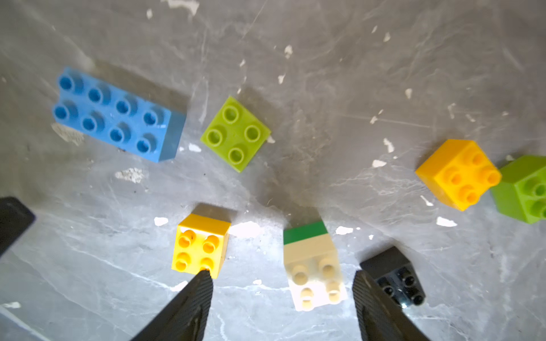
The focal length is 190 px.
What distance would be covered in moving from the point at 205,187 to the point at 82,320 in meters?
0.154

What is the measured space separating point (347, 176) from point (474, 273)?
0.445ft

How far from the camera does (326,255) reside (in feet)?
0.363

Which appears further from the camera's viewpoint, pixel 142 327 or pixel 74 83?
pixel 142 327

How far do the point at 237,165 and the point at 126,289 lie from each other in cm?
14.1

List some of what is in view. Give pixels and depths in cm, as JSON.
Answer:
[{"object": "lego", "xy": [235, 133], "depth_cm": 11.8}]

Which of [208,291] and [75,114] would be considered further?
[75,114]

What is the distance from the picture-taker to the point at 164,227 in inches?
5.83

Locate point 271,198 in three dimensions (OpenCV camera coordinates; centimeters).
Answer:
(-0.6, 2.0, 14.5)

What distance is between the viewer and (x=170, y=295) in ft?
0.517

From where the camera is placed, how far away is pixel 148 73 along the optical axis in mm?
130

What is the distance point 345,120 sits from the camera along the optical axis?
13.6 centimetres

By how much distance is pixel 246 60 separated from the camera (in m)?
0.129

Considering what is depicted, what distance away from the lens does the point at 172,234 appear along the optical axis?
0.489 feet

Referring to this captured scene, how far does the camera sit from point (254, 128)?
117mm

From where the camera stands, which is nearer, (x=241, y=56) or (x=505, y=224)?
(x=241, y=56)

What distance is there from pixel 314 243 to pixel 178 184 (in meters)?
0.106

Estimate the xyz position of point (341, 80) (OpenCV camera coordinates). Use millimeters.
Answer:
(43, -58, 132)
